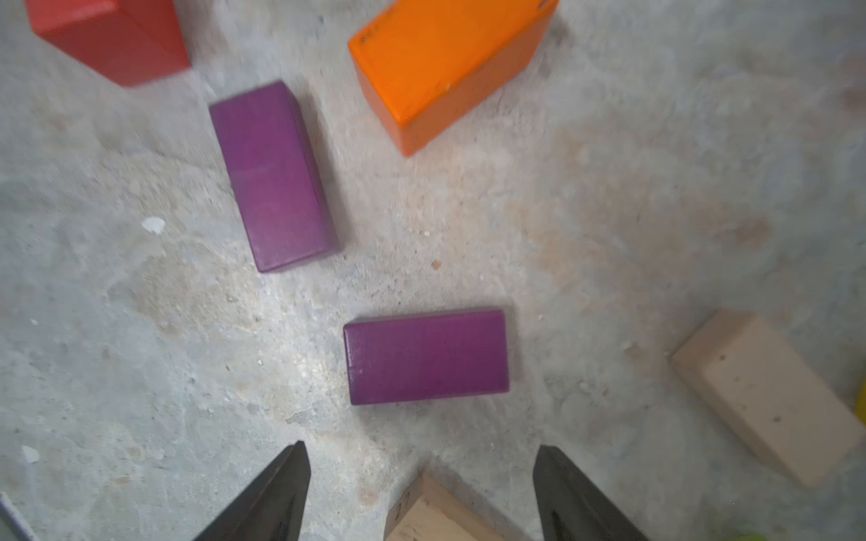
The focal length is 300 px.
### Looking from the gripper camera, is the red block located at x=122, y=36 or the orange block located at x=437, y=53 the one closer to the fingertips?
orange block

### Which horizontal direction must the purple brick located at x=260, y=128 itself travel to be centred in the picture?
right

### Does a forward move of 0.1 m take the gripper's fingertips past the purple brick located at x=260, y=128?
Yes

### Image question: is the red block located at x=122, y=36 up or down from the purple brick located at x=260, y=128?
up

